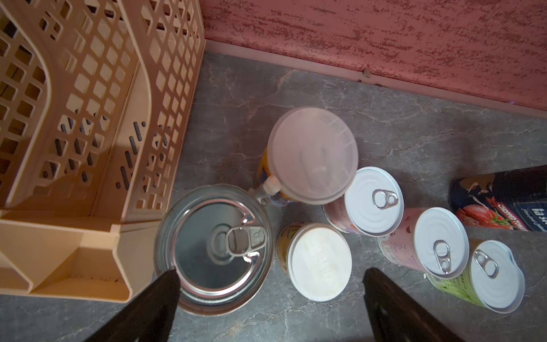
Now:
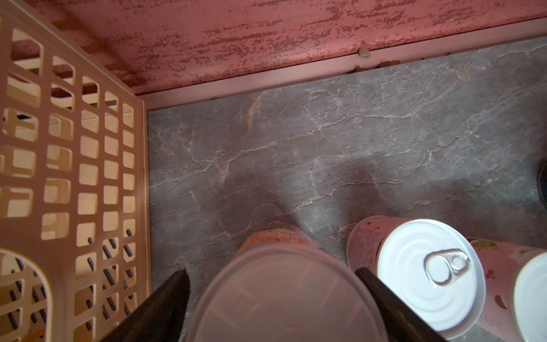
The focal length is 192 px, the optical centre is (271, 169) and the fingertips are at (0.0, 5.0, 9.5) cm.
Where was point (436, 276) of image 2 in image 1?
[377, 203]
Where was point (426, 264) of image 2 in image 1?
[374, 194]
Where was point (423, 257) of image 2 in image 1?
[373, 190]
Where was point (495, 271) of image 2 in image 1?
[410, 216]
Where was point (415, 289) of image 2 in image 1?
[364, 206]
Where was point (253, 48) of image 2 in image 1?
[296, 37]
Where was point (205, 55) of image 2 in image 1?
[262, 27]
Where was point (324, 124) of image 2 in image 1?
[330, 107]
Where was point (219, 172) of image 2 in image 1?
[248, 111]
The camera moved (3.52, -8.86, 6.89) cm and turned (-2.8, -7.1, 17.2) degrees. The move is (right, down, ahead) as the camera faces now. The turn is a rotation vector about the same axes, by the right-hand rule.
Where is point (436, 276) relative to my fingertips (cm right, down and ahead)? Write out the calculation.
In image 1: (377, 203)
Lens distortion: small
Without the rotation = (377, 203) rotated by (2.8, 7.1, -17.2) degrees = (414, 157)
Shift in y = 157 - 276 = -119 px
Pixels from centre = 157 - 169 = -12 px
Depth = (focal length × move down - pixels from centre × move ahead) / shift = (192 × (-8.86) - (-12) × 6.89) / (-119) = (-1701.12 - (-82.68)) / (-119) = -1618.44 / (-119) = 13.6 cm
Right of the camera ≈ 11.7 cm
Down from the camera ≈ 7.1 cm
Offset = (right, down, depth) - fingertips = (11.7, 7.1, 13.6) - (0.0, 5.0, 9.5) = (11.7, 2.1, 4.1) cm
Between the fingers? no
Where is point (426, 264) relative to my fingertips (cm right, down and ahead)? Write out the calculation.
In image 1: (374, 194)
Lens distortion: small
Without the rotation = (374, 194) rotated by (2.8, 7.1, -17.2) degrees = (408, 149)
Shift in y = 149 - 264 = -115 px
Pixels from centre = 149 - 169 = -20 px
Depth = (focal length × move down - pixels from centre × move ahead) / shift = (192 × (-8.86) - (-20) × 6.89) / (-115) = (-1701.12 - (-137.8)) / (-115) = -1563.32 / (-115) = 13.6 cm
Right of the camera ≈ 11.0 cm
Down from the camera ≈ 6.3 cm
Offset = (right, down, depth) - fingertips = (11.0, 6.3, 13.6) - (0.0, 5.0, 9.5) = (11.0, 1.3, 4.1) cm
Between the fingers? no
